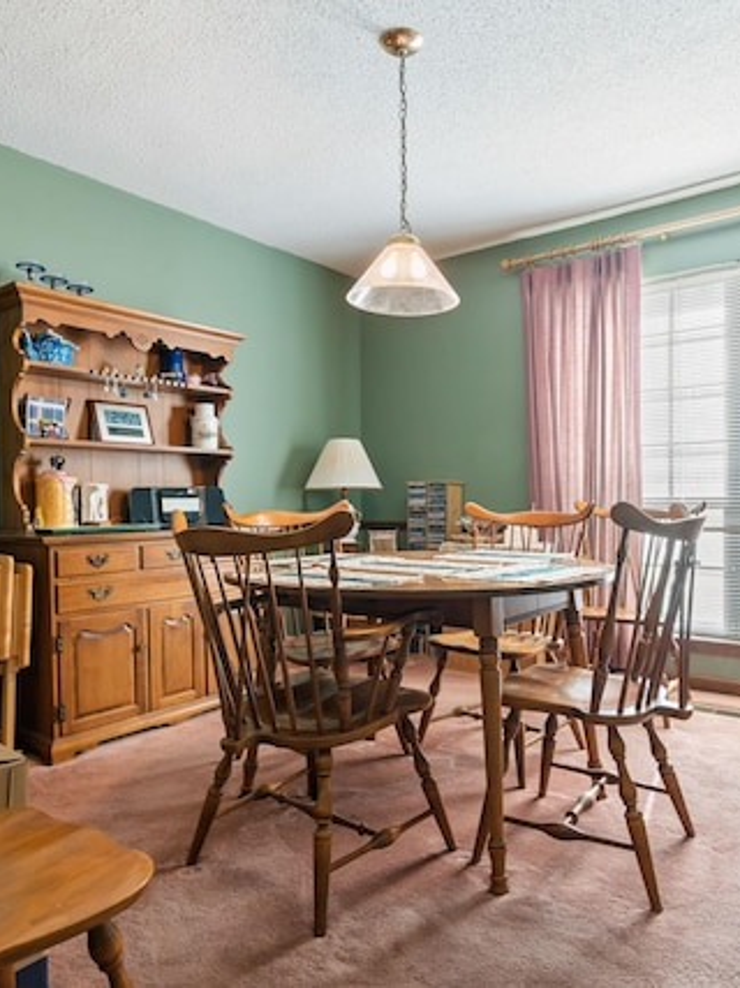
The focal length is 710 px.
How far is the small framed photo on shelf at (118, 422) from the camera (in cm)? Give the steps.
Opposite edges: (90, 421), (150, 424)
Actual size ≈ 29.5 cm
Size in pixels = sqrt((150 - 90)^2 + (424 - 421)^2) = 60 px
Distance = focal length * actual size / size in pixels = 710 * 29.5 / 60 = 349.1 cm
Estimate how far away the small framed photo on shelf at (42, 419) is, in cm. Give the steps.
Opposite edges: (21, 417), (67, 417)
Actual size ≈ 20.4 cm
Size in pixels = 67 - 21 = 46 px
Distance = focal length * actual size / size in pixels = 710 * 20.4 / 46 = 314.9 cm
